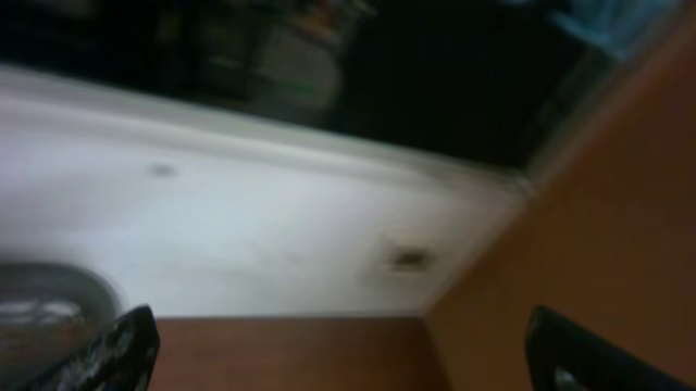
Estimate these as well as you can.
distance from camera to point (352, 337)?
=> 71.5 centimeters
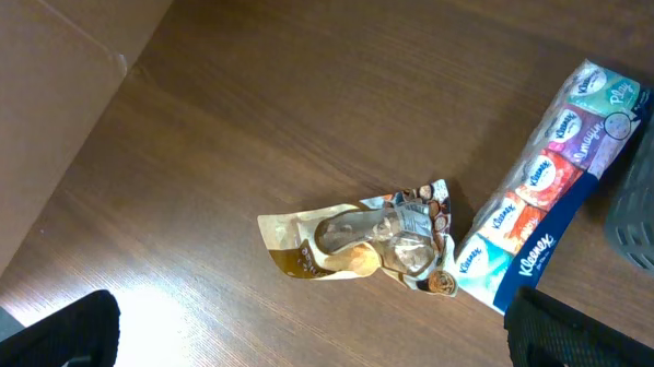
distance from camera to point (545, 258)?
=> 33.0 centimeters
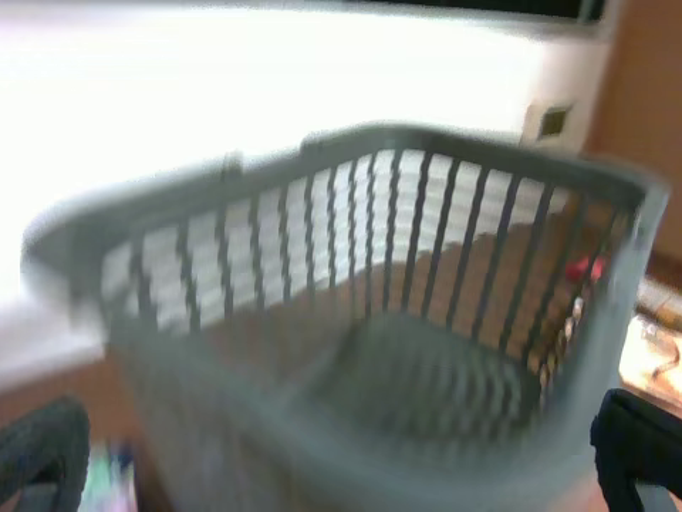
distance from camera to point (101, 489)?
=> 34.9 centimeters
